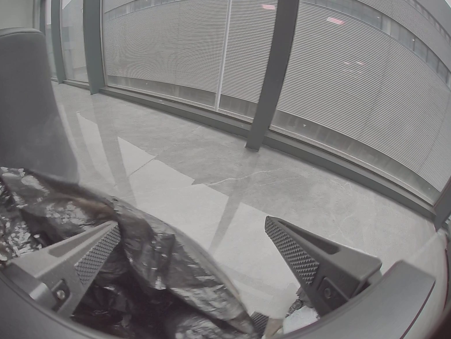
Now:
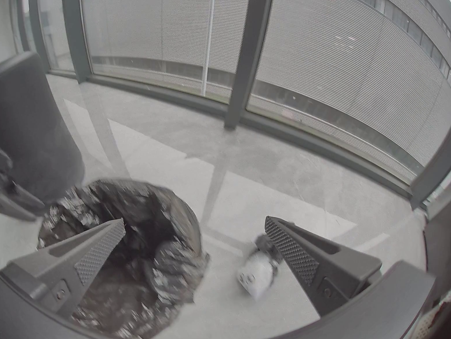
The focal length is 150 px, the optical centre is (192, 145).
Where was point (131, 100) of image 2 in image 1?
[143, 114]
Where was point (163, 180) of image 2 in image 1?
[173, 206]
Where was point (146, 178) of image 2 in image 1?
[154, 199]
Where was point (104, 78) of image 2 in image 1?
[117, 91]
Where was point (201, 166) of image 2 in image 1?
[222, 190]
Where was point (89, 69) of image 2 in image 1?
[103, 81]
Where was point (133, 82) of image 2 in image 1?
[146, 96]
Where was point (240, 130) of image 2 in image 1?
[263, 152]
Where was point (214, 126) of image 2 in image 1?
[234, 146]
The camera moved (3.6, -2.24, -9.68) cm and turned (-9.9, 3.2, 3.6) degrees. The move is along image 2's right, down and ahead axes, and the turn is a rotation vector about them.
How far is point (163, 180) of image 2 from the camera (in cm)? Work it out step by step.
Match in image 1: (173, 206)
Lens distortion: small
With the camera's turn undone = (173, 206) rotated by (9.9, -3.2, -3.6) degrees = (169, 179)
Shift in x = 169 - 163 = 6 px, too small to triangulate
Depth ≈ 49.0 cm
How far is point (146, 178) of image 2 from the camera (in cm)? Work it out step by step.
Match in image 1: (154, 199)
Lens distortion: small
With the camera's turn undone = (154, 199) rotated by (9.9, -3.2, -3.6) degrees = (150, 174)
Shift in x = 150 - 146 = 4 px, too small to triangulate
Depth ≈ 49.4 cm
